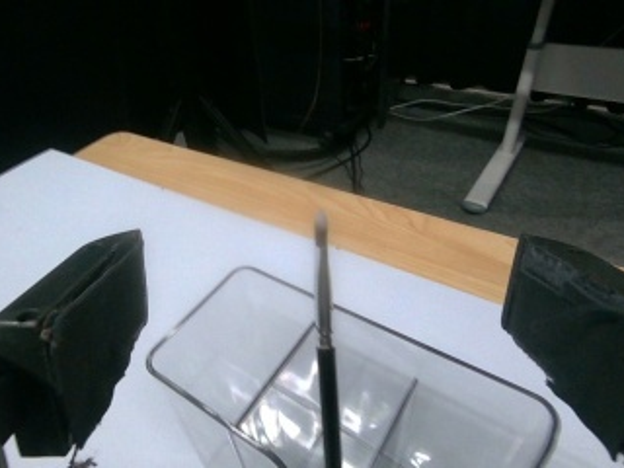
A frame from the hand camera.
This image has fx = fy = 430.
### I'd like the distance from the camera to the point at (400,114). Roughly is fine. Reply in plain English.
About 2.0 m from the camera.

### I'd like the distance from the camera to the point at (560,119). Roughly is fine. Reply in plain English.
About 1.8 m from the camera.

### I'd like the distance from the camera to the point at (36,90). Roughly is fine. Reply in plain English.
About 1.0 m from the camera.

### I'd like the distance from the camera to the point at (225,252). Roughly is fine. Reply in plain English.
About 0.3 m from the camera.

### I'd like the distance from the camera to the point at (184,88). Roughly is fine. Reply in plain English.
About 1.4 m from the camera.

